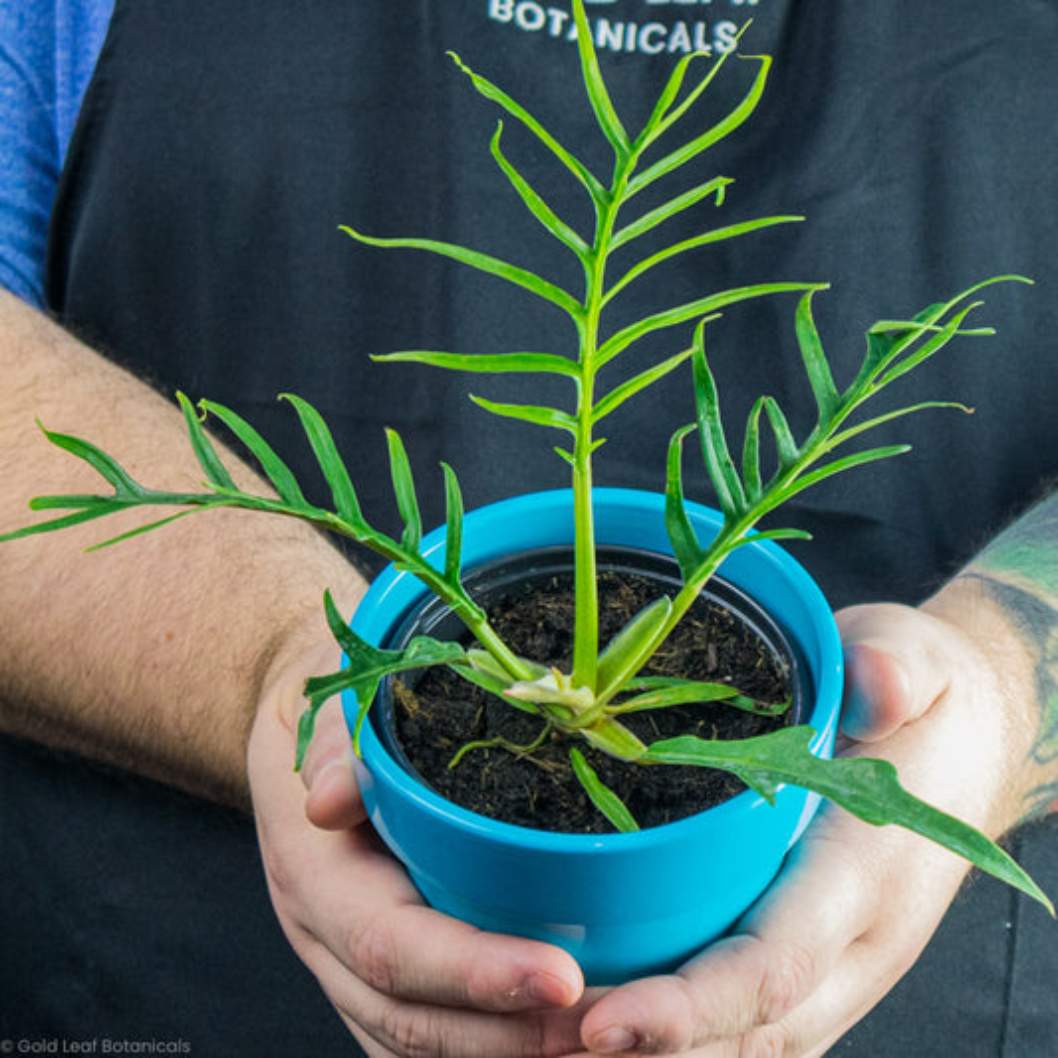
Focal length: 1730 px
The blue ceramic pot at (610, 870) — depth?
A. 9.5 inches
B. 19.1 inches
B.
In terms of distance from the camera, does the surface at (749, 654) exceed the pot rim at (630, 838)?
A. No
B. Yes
B.
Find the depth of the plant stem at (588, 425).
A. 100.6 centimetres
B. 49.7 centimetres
B.
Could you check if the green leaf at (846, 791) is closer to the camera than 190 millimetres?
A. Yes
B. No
B.
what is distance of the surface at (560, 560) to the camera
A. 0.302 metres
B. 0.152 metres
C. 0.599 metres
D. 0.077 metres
C.
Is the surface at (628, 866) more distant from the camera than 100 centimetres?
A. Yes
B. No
B.
